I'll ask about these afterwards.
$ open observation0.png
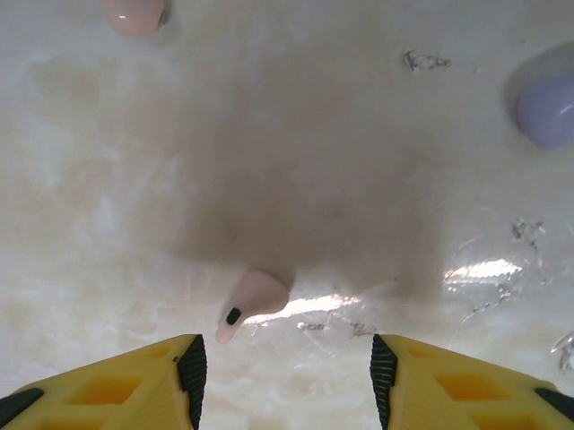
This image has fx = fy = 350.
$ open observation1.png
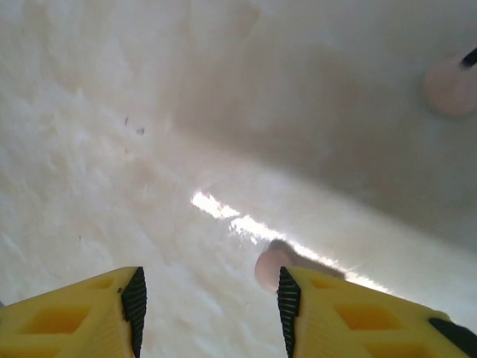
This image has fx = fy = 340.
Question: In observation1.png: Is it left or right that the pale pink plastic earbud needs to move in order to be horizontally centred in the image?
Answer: left

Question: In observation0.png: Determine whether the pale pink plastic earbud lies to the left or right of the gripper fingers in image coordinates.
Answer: left

